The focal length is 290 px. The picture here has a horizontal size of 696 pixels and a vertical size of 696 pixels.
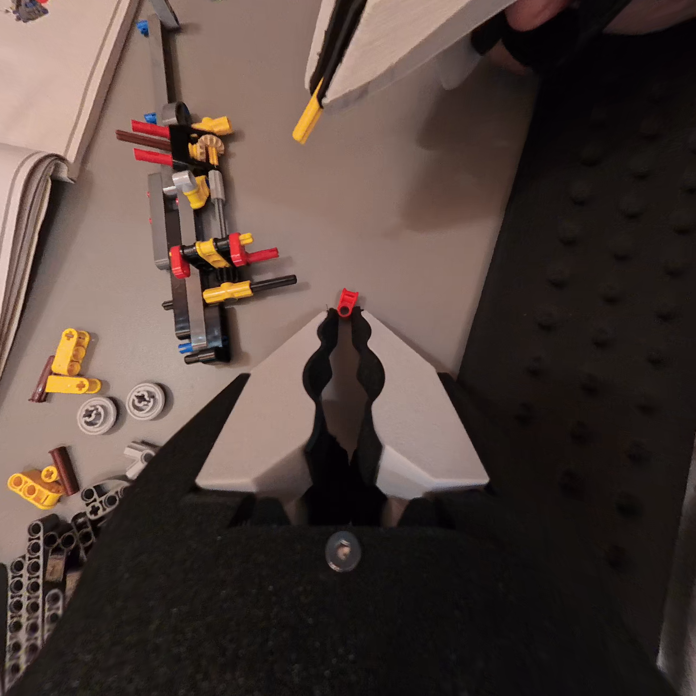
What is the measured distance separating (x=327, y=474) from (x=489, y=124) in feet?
0.70

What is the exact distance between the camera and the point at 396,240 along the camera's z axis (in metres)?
0.16

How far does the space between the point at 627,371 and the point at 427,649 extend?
5.69 inches

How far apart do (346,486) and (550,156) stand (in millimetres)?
193

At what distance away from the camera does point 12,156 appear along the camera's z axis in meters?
0.15

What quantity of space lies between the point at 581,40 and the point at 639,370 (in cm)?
12.6

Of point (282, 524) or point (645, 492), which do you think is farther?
point (645, 492)

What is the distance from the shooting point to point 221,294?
0.15 m

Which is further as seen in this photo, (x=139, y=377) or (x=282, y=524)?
(x=139, y=377)

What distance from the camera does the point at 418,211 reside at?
0.529 ft

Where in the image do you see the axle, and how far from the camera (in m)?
(308, 120), 0.095 m

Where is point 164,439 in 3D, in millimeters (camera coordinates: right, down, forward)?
(-92, 46, 147)

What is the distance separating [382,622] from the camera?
0.04 meters

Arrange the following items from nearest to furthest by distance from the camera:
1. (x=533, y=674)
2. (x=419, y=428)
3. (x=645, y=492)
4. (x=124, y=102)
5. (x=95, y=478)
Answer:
1. (x=533, y=674)
2. (x=419, y=428)
3. (x=645, y=492)
4. (x=95, y=478)
5. (x=124, y=102)

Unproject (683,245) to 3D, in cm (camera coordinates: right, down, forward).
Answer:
(15.5, -4.7, 13.5)

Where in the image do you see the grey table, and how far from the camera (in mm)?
(395, 211), 162 mm

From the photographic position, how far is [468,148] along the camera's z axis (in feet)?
0.54

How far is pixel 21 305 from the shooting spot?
15.4 cm

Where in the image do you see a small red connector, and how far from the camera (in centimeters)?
(347, 302), 14.8 centimeters

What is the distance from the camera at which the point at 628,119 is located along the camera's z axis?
0.14 metres
